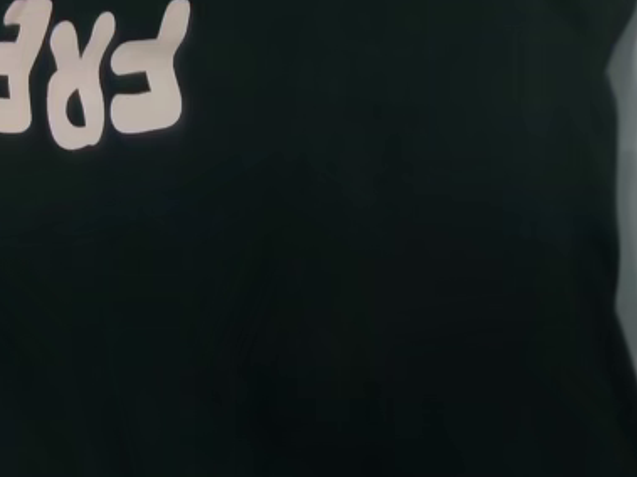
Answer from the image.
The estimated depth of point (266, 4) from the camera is 331 mm.
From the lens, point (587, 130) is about 250 mm away.
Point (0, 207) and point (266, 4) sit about 138 mm from each other.
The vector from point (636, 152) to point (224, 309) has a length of 136 mm.
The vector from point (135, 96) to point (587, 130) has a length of 172 mm.
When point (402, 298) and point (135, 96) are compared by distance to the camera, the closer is point (402, 298).
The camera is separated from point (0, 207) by 398 mm.
